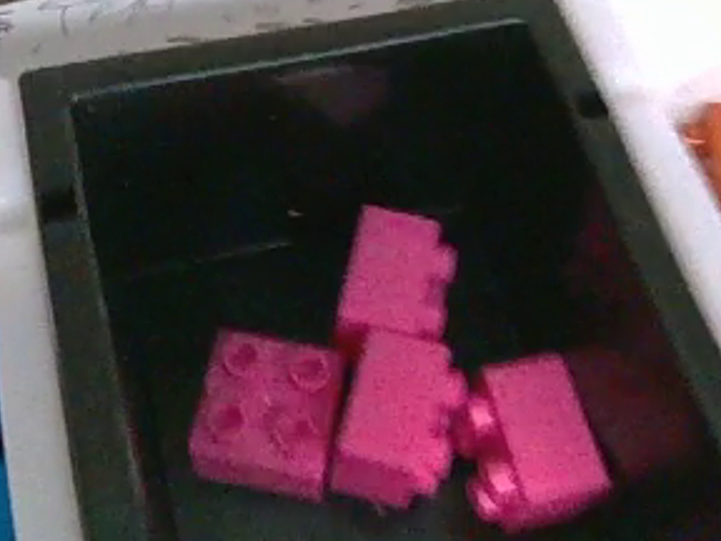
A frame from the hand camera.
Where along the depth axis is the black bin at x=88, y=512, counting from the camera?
From the viewpoint of this photo, the black bin at x=88, y=512 is 16.1cm away.
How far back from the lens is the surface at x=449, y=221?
The z-distance from the camera to the surface at x=449, y=221 is 27.5cm.
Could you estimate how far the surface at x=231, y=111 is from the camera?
From the viewpoint of this photo, the surface at x=231, y=111 is 21.5cm away.
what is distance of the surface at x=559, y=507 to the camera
The surface at x=559, y=507 lies at roughly 22.4cm from the camera.
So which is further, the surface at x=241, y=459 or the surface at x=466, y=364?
Of the two, the surface at x=241, y=459 and the surface at x=466, y=364, the farther is the surface at x=466, y=364.
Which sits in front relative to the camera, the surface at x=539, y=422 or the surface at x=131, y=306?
Of the surface at x=539, y=422 and the surface at x=131, y=306, nearest the camera position is the surface at x=539, y=422.
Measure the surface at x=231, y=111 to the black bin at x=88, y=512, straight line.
Taking depth into account, the surface at x=231, y=111 and the black bin at x=88, y=512 are 9.4cm apart.
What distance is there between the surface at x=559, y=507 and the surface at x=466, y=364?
The surface at x=466, y=364 lies at a distance from the surface at x=559, y=507 of about 4.7cm.
